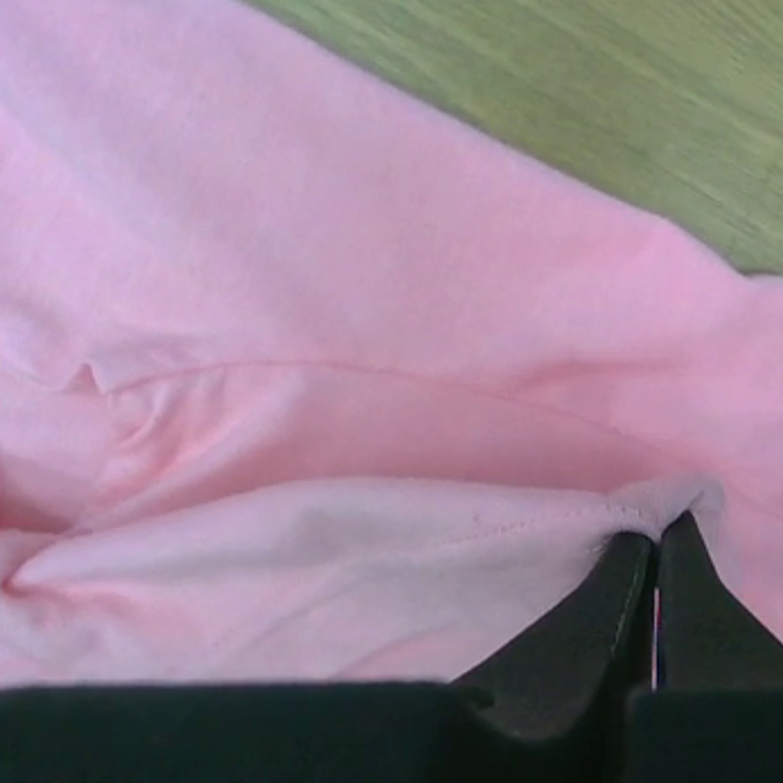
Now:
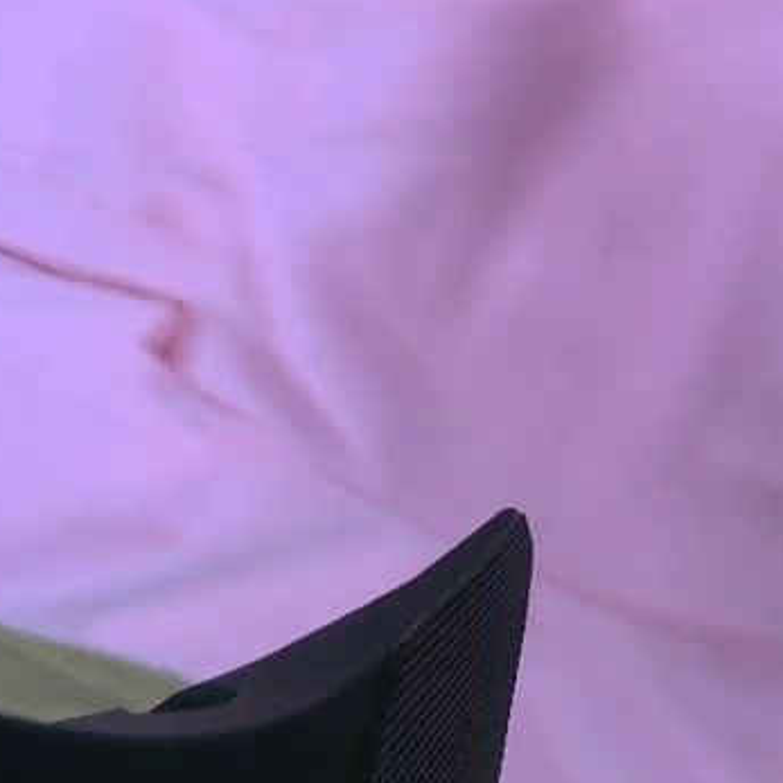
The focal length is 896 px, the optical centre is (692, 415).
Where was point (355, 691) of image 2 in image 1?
on the gripper
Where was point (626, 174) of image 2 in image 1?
[455, 369]
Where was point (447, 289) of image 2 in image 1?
[270, 444]
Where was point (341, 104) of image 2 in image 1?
[185, 262]
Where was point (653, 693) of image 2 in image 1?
out of view
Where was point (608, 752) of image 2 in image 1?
out of view
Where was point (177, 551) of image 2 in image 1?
out of view
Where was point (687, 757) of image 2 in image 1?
out of view
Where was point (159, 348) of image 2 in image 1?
out of view
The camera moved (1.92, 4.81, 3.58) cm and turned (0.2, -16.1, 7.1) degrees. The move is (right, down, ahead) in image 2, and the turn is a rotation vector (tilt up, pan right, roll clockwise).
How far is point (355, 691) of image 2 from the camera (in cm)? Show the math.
In image 1: it moves with the camera, so can't triangulate
Estimated depth ≈ 7.9 cm
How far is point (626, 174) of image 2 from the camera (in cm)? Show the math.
In image 1: (455, 369)
Lens distortion: small
With the camera's turn undone = (455, 369) rotated by (-0.2, 16.1, -7.1) degrees = (708, 387)
Parallax in y = 387 − 174 = 213 px
Pixels from centre = 387 − 415 = -28 px
Depth = (focal length × move down − pixels from centre × move ahead) ÷ parallax = (896 × 4.81 − (-28) × 3.58) ÷ 213 = (4309.76 − (-100.24)) ÷ 213 = 4410 ÷ 213 = 20.7 cm
